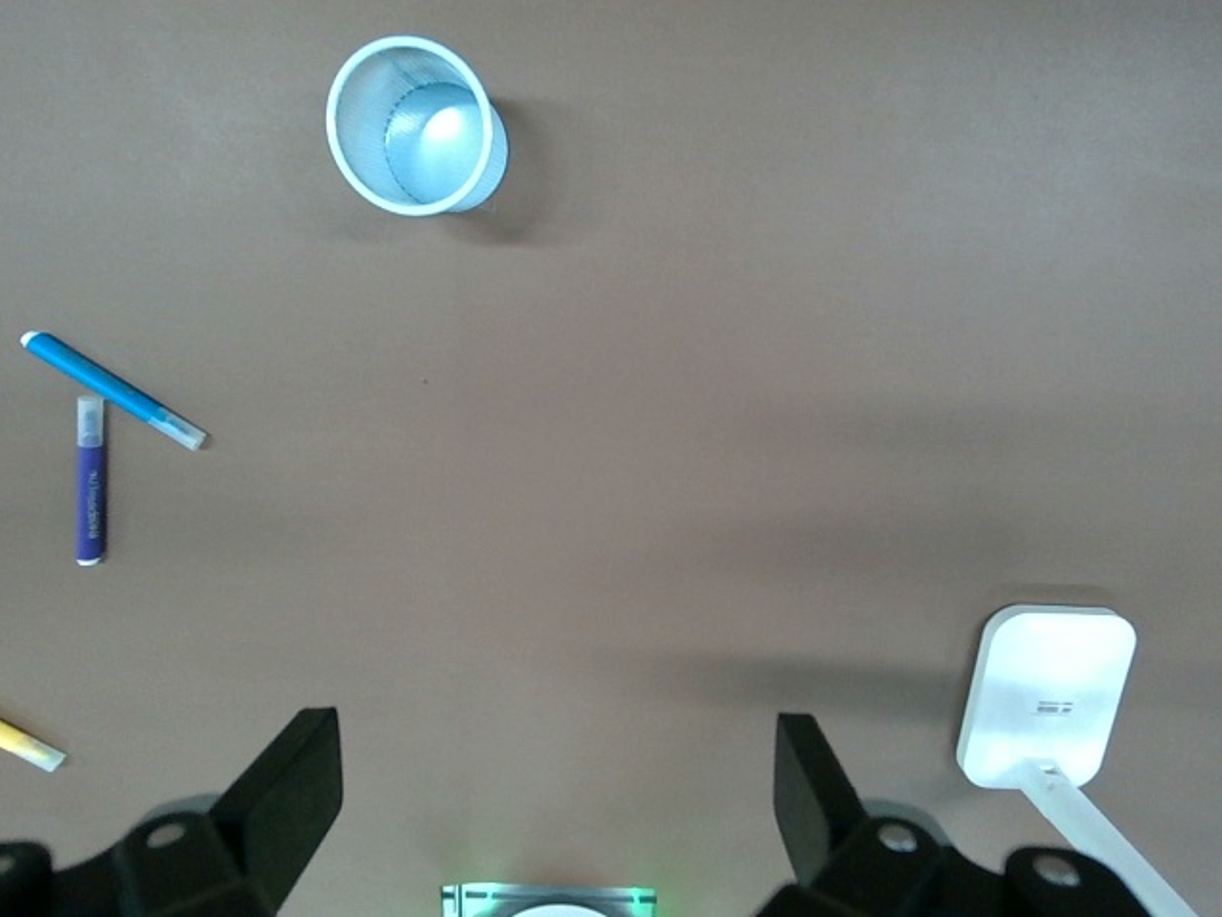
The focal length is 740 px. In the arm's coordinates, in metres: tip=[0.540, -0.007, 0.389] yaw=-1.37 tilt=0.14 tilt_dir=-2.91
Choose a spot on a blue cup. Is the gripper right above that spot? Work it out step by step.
Blue cup: pixel (417, 142)
Going straight down, the gripper lands at: (592, 406)
Error right in the image ≈ -0.110 m
Error up in the image ≈ 0.178 m
Image right, in the arm's axes = (cos(yaw), sin(yaw)) = (cos(-1.37), sin(-1.37)) = (0.199, -0.980)
Image up, in the arm's axes = (-sin(yaw), cos(yaw)) = (0.980, 0.199)
Move = error right × image right + error up × image up = -0.110 × (0.199, -0.980) + 0.178 × (0.980, 0.199) = (0.153, 0.143) m
New position = tip + move = (0.540, -0.007) + (0.153, 0.143) = (0.693, 0.136) m
Length of the move = √(0.153² + 0.143²) = 0.209 m
Lined up (within 0.02 m)? 0.209 ≥ 0.02, so no
